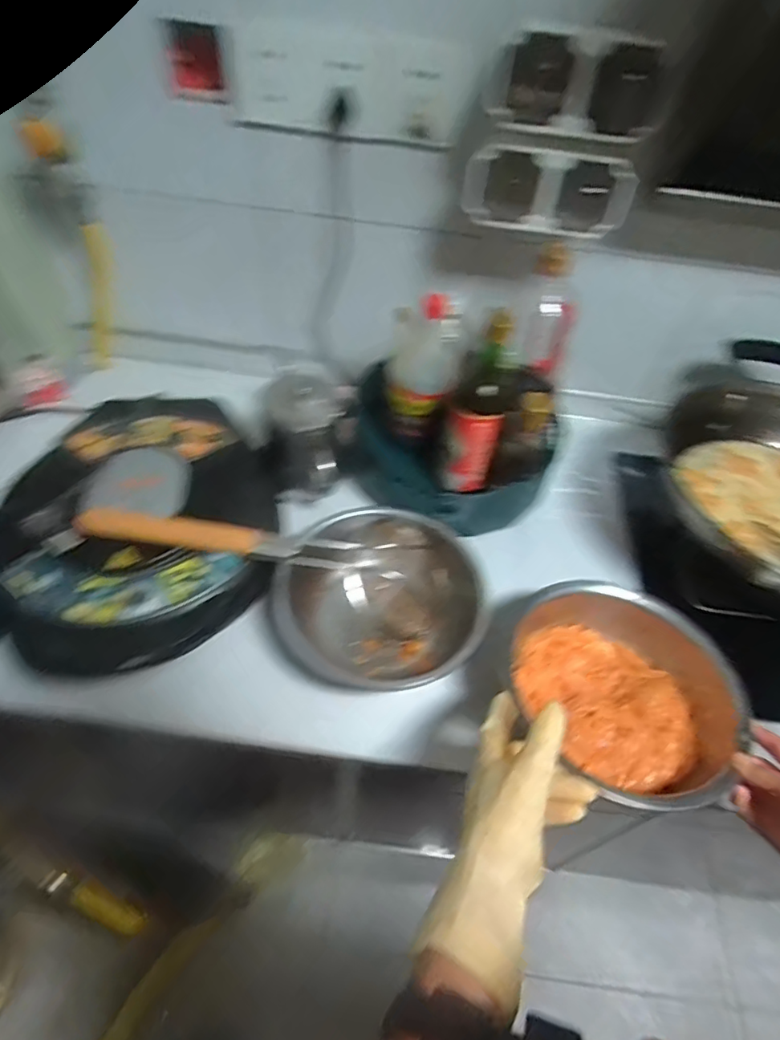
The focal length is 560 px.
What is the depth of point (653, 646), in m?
0.525
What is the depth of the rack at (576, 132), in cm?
57.8
